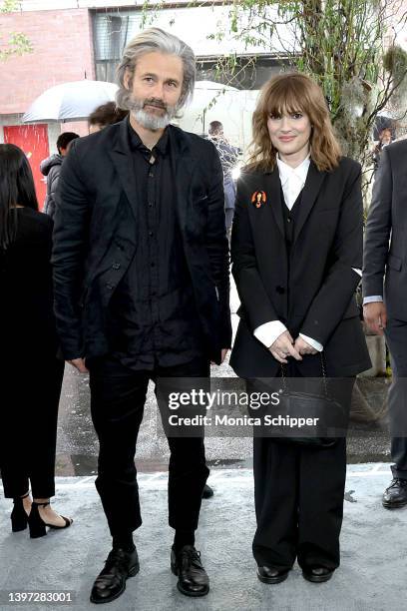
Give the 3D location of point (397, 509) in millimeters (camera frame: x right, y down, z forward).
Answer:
(904, 950, 3615)

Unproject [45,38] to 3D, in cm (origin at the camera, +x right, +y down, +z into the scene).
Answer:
(-333, -562, 1634)

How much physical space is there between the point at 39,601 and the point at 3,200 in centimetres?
160

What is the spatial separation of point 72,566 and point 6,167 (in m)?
1.67

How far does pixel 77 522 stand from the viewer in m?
3.60

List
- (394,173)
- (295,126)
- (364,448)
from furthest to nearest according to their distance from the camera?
1. (364,448)
2. (394,173)
3. (295,126)

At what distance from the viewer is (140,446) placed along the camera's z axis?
5008 mm

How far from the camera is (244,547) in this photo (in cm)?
332

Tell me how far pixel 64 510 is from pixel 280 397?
1.44 m

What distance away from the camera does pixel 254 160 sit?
3066mm

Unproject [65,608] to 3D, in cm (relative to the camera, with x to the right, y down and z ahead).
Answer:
(-51, 112, 288)

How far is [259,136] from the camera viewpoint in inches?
117

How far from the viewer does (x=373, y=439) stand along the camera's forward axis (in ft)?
16.1

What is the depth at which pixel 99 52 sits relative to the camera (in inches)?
637

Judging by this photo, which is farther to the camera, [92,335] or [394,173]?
[394,173]

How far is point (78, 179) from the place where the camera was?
2.83 metres

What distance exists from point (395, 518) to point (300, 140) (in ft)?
5.85

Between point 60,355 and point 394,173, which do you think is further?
point 394,173

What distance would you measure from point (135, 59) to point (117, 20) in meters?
14.2

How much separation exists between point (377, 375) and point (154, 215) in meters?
3.80

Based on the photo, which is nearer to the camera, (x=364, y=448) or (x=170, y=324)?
(x=170, y=324)

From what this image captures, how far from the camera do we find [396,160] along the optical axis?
3588mm

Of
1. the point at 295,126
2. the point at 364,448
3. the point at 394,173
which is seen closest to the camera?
the point at 295,126
